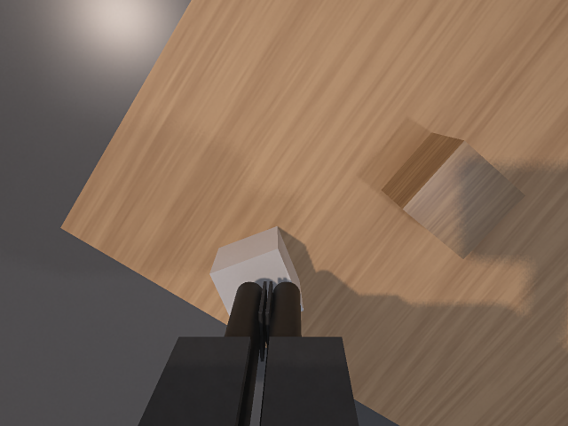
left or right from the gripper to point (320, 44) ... right
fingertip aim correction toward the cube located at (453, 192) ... right 6.7 cm, up 4.0 cm
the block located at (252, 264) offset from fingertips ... left 0.7 cm, up 1.0 cm, forward 1.1 cm
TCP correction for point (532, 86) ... right 10.8 cm, up 7.7 cm
